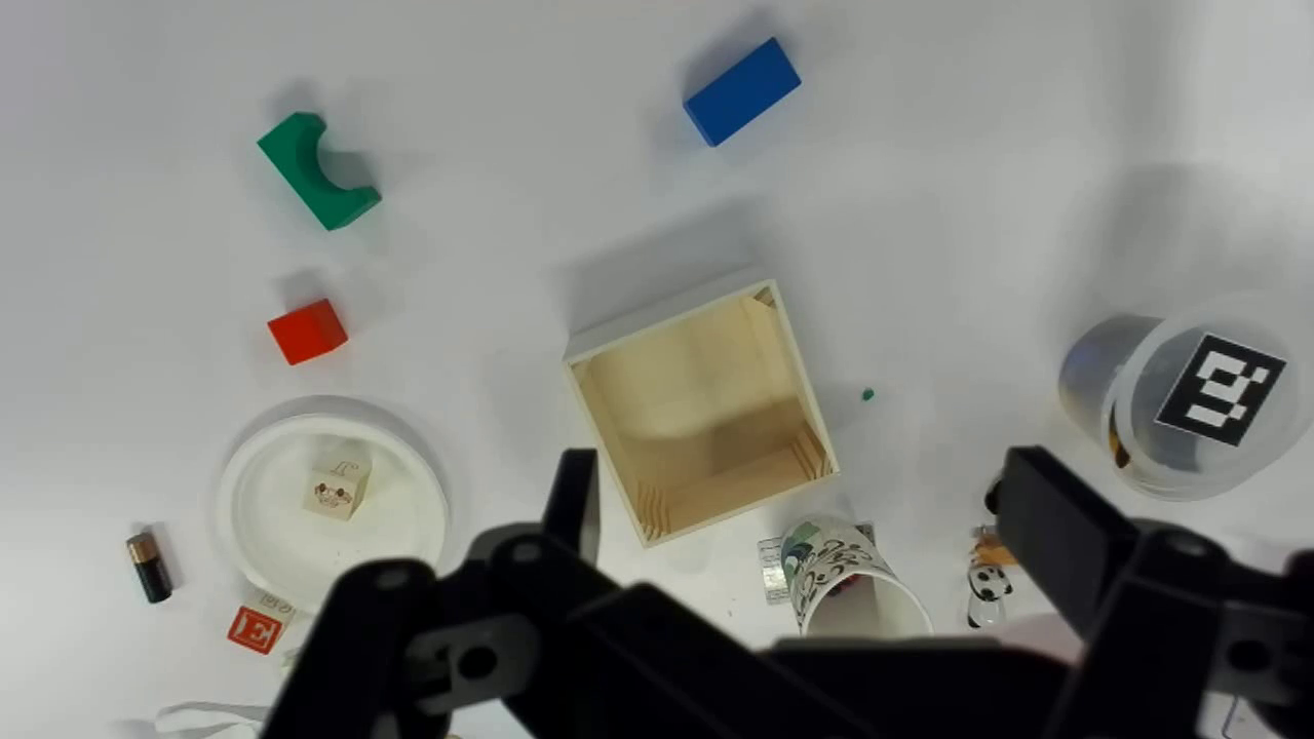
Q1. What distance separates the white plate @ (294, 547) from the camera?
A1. 53.3 centimetres

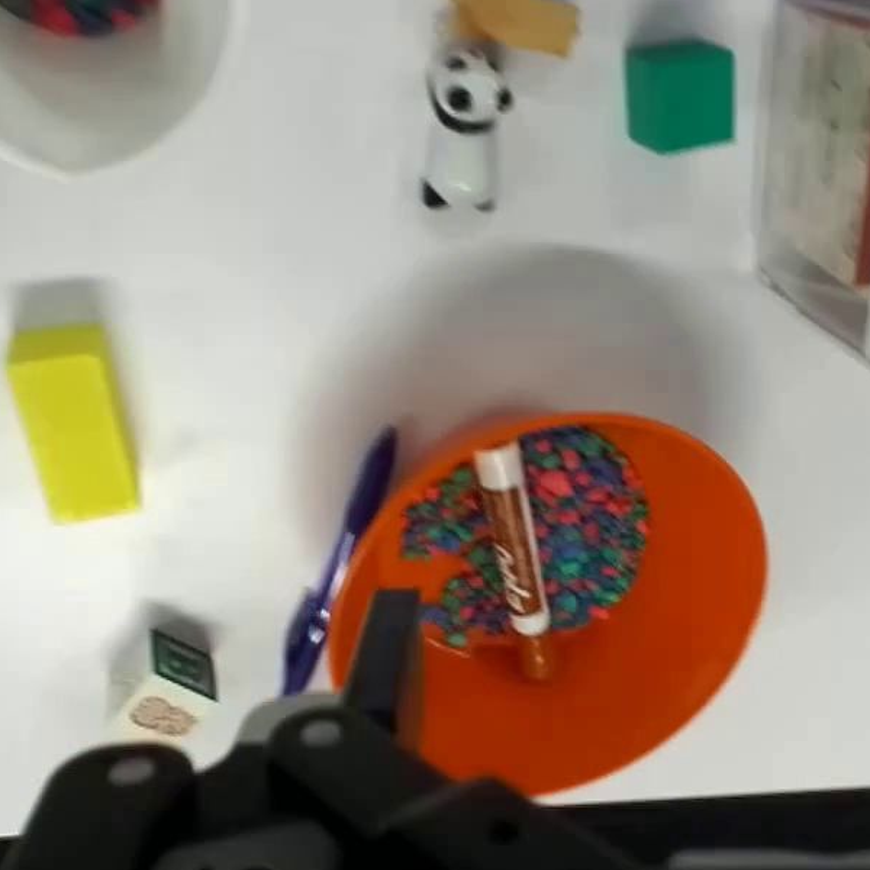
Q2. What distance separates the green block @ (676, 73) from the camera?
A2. 35.8 centimetres

